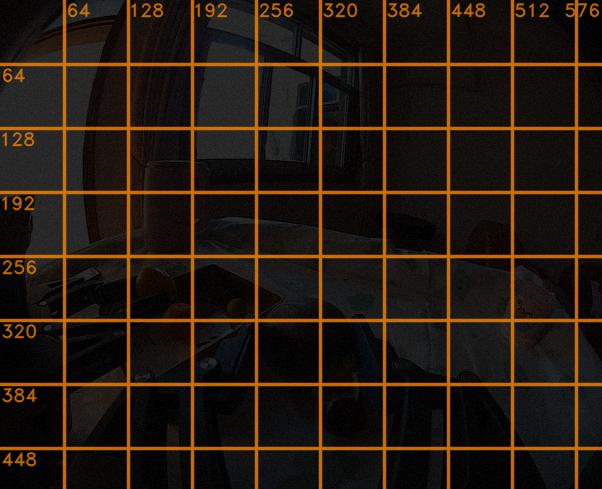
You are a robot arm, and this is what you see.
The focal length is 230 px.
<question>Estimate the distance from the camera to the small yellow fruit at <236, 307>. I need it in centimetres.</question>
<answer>28.2 cm</answer>
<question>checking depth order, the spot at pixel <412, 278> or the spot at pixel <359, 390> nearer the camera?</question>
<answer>The spot at pixel <359, 390></answer>
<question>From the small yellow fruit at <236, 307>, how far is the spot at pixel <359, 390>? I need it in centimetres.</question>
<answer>18.1 cm</answer>
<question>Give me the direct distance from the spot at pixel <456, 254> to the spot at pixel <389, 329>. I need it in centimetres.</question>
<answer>228.7 cm</answer>
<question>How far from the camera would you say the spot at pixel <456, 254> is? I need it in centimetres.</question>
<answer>203.0 cm</answer>
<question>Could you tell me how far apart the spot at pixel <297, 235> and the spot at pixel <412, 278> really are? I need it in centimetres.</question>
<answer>25.0 cm</answer>
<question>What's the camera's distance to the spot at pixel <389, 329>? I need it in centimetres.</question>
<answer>28.6 cm</answer>
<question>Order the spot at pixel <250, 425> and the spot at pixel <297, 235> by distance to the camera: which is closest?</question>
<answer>The spot at pixel <250, 425></answer>
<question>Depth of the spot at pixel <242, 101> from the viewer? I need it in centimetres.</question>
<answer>125.3 cm</answer>
